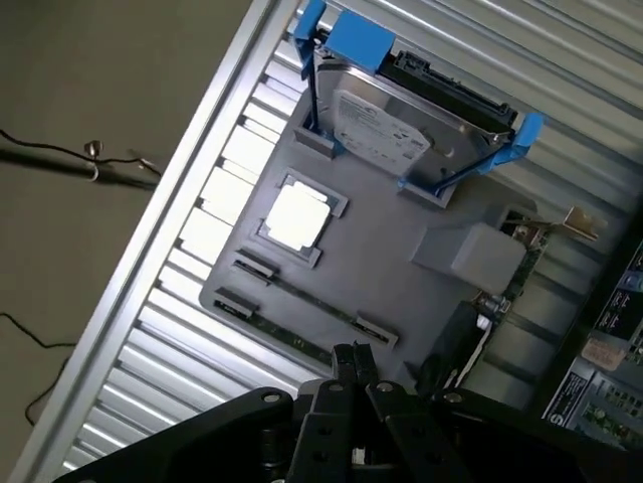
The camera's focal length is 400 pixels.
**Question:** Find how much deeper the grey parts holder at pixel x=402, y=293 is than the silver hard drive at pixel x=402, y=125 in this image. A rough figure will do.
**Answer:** 12 centimetres

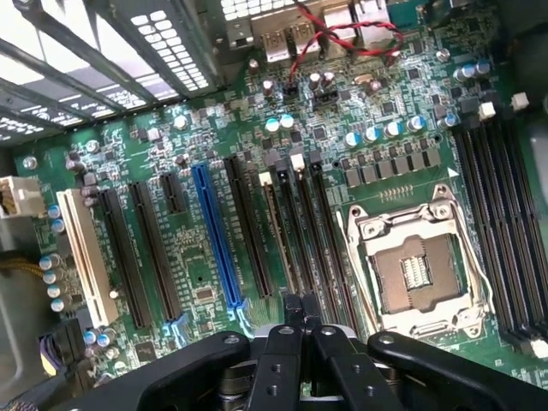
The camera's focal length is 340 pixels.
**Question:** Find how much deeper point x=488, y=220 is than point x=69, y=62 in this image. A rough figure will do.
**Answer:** 7 centimetres

